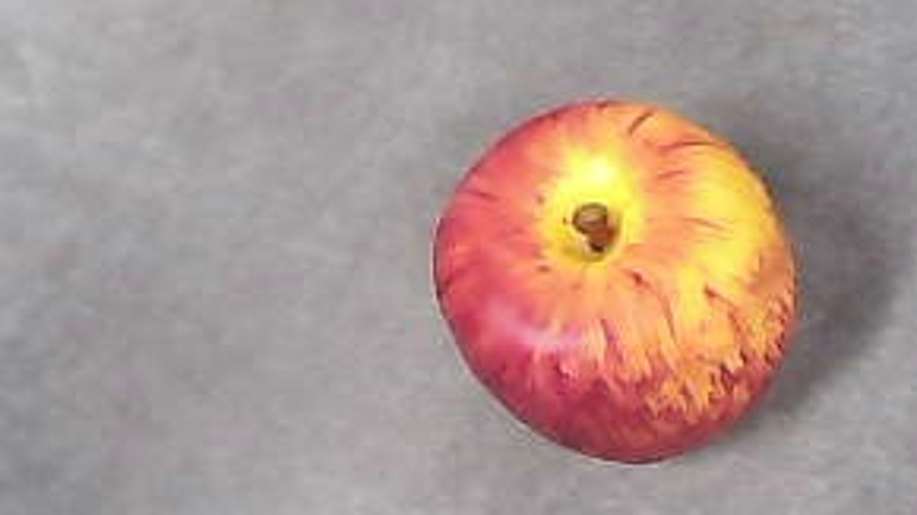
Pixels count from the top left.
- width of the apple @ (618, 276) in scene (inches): 3.0
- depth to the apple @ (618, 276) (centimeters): 27.3
